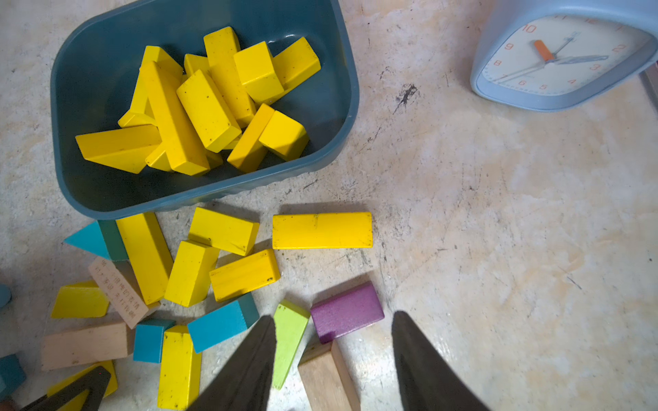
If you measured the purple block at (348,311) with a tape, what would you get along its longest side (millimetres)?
59 millimeters
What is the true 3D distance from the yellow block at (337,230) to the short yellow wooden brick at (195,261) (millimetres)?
129 millimeters
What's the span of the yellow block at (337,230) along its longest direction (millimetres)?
90 millimeters
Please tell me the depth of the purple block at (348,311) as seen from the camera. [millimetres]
197 millimeters
